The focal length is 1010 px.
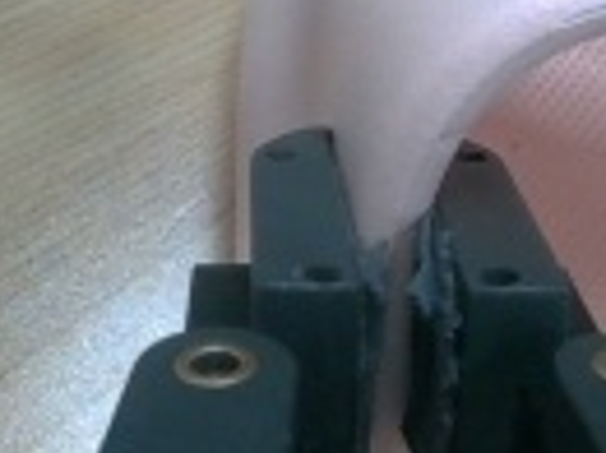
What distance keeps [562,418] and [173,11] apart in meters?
0.125

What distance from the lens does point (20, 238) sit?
148 mm

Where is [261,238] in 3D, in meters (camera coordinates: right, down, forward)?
(-0.004, 0.001, 0.090)

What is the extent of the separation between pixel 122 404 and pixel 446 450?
29mm

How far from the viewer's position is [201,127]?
0.544ft

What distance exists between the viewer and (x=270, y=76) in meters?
0.161

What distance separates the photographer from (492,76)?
0.310ft

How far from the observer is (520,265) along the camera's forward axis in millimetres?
85

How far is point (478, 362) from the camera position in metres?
0.082

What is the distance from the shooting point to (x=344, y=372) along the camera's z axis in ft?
0.274

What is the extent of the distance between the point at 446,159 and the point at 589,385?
0.103 ft

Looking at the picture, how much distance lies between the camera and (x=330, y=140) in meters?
0.113

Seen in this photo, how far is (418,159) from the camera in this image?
9.7cm

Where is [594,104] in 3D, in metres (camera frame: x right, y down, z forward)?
(0.055, -0.023, 0.191)

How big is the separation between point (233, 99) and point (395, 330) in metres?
0.084

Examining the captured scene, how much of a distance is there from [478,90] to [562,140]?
9.8 cm

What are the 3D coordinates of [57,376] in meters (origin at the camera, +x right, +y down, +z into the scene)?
(-0.034, 0.021, 0.138)
